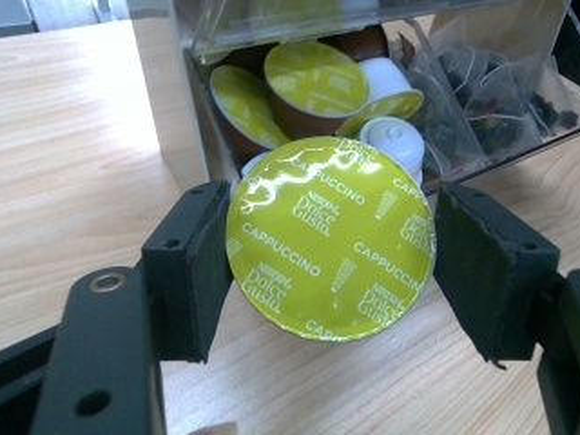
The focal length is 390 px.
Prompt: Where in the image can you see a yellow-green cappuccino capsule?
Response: column 330, row 238

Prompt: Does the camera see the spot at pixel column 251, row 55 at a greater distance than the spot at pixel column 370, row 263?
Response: yes

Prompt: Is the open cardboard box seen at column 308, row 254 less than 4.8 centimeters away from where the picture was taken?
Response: no open cardboard box visible

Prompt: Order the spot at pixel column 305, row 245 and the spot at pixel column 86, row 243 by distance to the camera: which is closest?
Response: spot at pixel column 305, row 245

